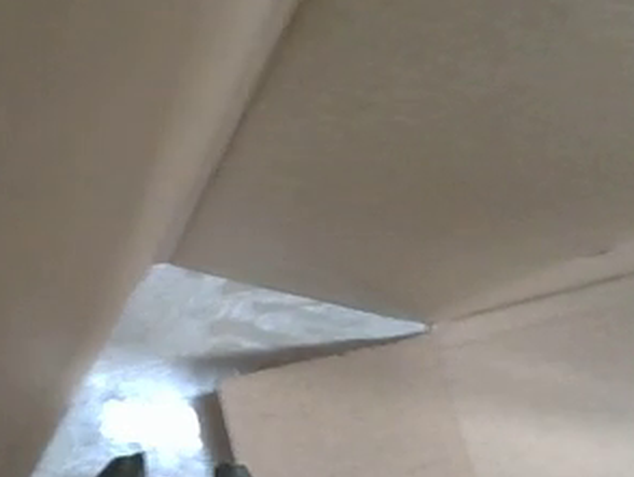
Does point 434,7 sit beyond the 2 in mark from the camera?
yep
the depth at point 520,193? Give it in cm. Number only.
13.9
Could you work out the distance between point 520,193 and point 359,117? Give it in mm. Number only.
37
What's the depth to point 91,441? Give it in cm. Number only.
16.7
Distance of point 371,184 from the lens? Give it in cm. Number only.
13.5
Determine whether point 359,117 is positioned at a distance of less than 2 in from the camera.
nope
